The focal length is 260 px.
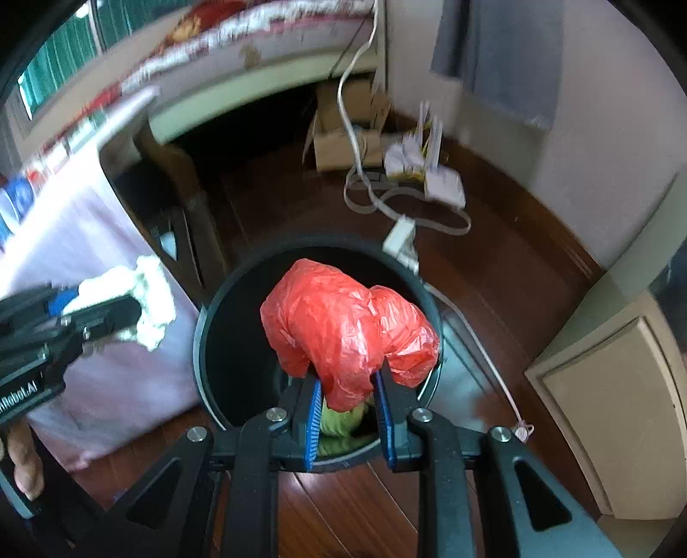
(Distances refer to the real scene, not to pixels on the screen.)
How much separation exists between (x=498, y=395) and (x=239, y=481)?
1.644ft

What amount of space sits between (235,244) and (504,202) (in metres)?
0.749

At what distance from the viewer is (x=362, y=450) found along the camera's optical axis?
183mm

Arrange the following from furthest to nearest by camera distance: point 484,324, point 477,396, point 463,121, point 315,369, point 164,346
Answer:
point 463,121
point 484,324
point 477,396
point 164,346
point 315,369

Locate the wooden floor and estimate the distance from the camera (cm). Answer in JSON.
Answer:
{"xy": [344, 507], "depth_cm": 34.2}

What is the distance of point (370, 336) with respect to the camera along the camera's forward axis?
10.3cm

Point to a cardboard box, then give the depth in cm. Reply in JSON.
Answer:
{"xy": [339, 146], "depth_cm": 67.5}

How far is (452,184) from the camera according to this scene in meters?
0.633

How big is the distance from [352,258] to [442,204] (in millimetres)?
470

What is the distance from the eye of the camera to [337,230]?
62.4cm

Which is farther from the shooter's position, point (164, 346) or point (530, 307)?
point (530, 307)

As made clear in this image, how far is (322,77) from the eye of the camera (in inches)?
24.76

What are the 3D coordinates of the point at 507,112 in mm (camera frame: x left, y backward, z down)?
(-291, -324, -332)

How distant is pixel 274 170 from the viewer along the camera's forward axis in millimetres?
774

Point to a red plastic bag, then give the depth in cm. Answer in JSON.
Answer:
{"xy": [344, 326], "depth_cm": 10.2}

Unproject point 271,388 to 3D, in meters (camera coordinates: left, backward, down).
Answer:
(0.110, -0.363, 0.137)

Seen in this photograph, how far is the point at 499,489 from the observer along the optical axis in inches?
1.78

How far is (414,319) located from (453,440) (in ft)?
0.224

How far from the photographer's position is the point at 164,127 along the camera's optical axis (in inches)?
19.09

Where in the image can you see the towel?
[150, 300]

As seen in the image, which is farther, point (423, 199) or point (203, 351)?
point (423, 199)
